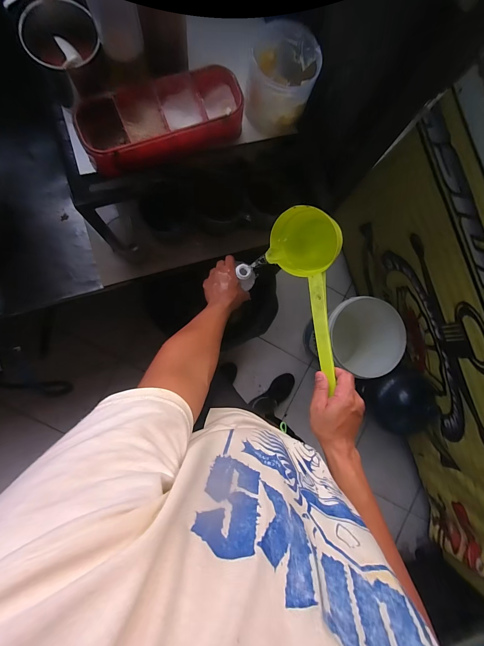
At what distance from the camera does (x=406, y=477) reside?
1504mm

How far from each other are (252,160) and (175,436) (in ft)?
2.007

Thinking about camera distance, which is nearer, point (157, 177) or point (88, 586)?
point (88, 586)

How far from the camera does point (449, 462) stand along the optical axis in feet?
3.974

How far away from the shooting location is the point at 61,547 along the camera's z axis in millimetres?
129

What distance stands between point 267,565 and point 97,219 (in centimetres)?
64.7

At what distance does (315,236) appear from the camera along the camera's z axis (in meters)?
0.569

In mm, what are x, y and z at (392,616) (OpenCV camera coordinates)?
(115, 225, 218)

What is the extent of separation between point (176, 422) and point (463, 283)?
1.008 m

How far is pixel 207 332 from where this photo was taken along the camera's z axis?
17.94 inches

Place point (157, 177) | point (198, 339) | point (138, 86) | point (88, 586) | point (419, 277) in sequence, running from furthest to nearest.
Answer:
point (419, 277) → point (157, 177) → point (138, 86) → point (198, 339) → point (88, 586)

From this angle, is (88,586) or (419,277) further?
(419,277)

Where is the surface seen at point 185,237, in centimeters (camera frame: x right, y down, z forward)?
(-15.8, -23.9, 79.2)

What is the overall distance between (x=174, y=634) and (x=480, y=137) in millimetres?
1073

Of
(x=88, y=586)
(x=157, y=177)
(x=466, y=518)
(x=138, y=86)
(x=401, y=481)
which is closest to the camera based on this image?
(x=88, y=586)

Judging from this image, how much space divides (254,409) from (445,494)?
95.8 cm

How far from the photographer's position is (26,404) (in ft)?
4.444

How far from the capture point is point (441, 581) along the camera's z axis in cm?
131.4

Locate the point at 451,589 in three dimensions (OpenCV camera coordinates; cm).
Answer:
(93.3, 118.6, 126.2)

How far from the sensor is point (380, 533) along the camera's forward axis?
15.06 inches

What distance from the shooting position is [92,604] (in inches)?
4.61

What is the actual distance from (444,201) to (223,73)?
749mm

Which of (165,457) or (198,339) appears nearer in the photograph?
(165,457)
